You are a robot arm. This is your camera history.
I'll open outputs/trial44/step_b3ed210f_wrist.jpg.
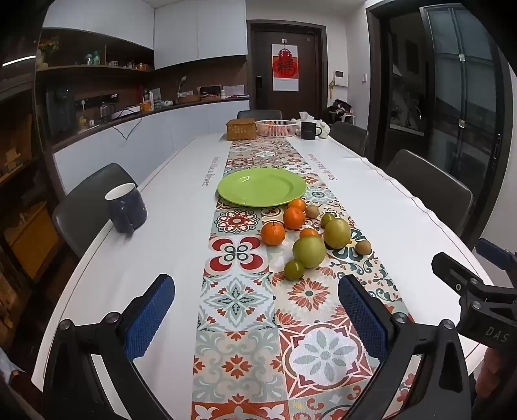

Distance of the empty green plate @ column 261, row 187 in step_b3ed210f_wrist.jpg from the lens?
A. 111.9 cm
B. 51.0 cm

B

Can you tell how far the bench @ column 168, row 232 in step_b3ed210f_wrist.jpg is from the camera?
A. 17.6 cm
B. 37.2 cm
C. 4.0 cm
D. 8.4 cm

B

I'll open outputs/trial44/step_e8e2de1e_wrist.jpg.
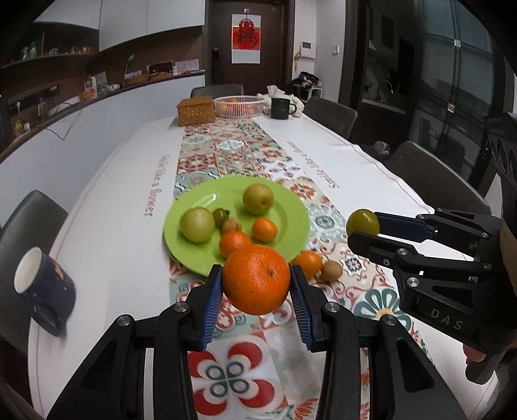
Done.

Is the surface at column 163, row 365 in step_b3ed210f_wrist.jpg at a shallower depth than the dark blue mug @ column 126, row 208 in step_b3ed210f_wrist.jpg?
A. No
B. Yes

B

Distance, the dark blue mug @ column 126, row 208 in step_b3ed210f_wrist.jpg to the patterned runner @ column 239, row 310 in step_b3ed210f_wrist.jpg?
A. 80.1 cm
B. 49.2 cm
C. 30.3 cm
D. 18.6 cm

C

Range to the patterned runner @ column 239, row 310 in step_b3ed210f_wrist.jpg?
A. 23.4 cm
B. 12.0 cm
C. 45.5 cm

A

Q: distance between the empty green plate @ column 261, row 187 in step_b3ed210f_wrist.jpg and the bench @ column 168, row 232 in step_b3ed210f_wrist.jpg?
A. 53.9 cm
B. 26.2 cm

B

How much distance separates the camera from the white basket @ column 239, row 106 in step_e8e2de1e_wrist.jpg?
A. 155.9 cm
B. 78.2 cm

B

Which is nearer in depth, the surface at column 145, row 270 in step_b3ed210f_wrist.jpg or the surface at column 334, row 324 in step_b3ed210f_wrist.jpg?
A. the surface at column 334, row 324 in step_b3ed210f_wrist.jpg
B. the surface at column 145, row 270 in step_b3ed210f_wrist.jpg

A

